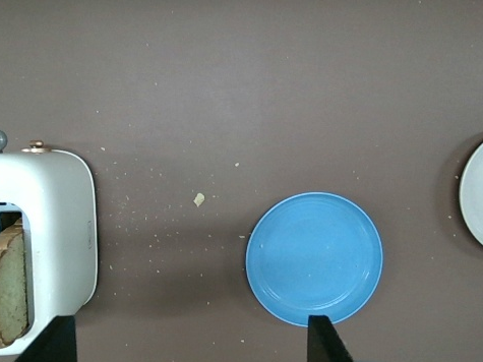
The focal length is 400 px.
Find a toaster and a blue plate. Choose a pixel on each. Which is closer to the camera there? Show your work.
Toaster: at (42, 185), depth ≈ 42.1 cm
Blue plate: at (314, 246), depth ≈ 58.0 cm
Compare the depths: 42.1 < 58.0
Closer: toaster
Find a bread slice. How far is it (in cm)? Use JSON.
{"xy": [1, 280], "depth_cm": 36.6}
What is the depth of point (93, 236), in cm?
55.3
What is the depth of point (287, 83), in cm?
57.0
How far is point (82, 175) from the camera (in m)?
0.53
